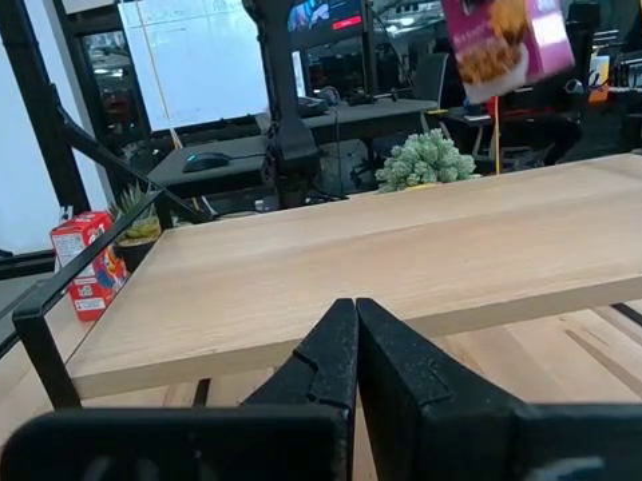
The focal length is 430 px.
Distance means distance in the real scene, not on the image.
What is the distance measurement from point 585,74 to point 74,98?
3588 mm

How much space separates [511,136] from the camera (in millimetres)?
2913

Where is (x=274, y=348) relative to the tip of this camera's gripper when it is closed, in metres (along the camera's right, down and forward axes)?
(-0.028, 0.025, 0.067)

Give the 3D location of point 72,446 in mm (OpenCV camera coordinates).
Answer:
(-20, 17, 35)

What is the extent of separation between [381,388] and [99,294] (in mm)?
546

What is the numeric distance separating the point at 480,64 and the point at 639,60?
3.500 metres

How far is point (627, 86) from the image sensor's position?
2842 mm

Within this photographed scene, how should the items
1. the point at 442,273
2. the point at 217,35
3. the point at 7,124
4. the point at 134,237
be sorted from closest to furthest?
1. the point at 442,273
2. the point at 134,237
3. the point at 7,124
4. the point at 217,35

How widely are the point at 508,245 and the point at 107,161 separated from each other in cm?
69.0

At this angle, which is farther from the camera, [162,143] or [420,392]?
[162,143]

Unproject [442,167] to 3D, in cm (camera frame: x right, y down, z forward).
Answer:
(17.2, -10.4, 62.0)

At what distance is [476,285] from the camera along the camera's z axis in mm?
196

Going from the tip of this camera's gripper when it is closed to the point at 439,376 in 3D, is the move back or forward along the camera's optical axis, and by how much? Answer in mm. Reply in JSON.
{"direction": "back", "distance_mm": 43}

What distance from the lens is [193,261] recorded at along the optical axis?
0.273 m

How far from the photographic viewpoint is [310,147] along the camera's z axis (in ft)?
2.344

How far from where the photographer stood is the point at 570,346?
36.9 centimetres

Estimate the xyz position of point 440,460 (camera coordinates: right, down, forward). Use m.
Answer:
(0.014, 0.026, 0.052)

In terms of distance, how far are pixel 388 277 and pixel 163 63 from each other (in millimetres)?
3269

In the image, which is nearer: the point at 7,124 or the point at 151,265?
the point at 151,265

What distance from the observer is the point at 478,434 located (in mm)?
42

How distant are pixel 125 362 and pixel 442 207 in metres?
0.220

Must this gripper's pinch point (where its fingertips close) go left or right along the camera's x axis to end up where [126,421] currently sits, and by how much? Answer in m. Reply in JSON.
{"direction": "left", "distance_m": 0.024}

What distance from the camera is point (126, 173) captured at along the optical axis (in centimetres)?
74.0

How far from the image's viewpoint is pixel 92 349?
18.8cm

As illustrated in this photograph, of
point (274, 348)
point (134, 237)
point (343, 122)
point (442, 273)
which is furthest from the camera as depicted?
point (343, 122)

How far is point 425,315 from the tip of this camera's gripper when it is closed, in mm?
78

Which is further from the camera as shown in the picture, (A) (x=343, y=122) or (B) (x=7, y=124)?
(B) (x=7, y=124)
